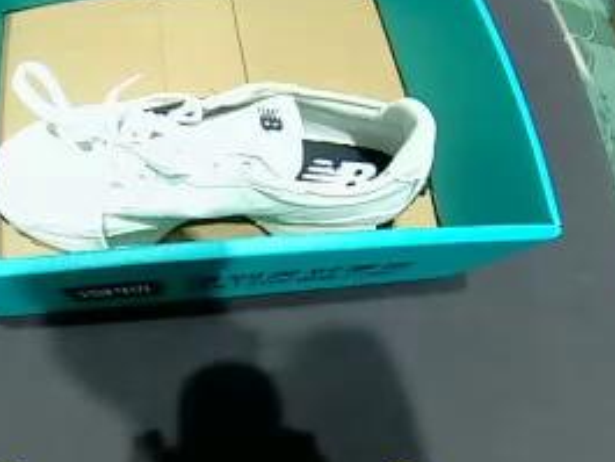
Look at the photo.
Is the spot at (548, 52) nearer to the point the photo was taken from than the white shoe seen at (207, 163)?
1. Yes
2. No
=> 2
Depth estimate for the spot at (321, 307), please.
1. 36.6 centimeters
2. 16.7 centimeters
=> 1
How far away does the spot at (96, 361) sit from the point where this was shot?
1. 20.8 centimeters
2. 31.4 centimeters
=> 2
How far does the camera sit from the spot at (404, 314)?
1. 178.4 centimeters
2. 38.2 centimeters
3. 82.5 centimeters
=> 2
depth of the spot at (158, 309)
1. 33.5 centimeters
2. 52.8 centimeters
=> 1
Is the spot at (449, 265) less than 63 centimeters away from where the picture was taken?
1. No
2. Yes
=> 2
